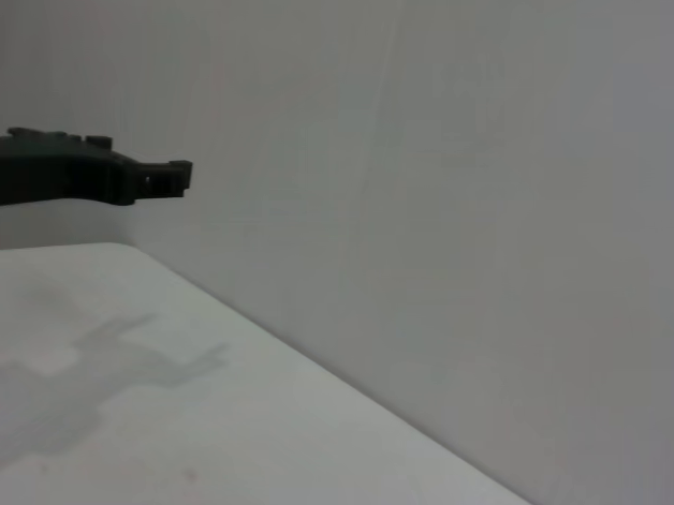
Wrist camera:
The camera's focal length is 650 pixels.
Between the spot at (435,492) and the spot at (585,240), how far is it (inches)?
7.3 inches.
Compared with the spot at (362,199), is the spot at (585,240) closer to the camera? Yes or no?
Yes.
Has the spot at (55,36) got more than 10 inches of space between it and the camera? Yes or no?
Yes.
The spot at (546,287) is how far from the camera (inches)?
16.0 inches.
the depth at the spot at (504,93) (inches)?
16.1 inches.
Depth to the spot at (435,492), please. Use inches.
16.5 inches.
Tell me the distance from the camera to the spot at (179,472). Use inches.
15.0 inches.
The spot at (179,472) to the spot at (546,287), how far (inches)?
9.8 inches.
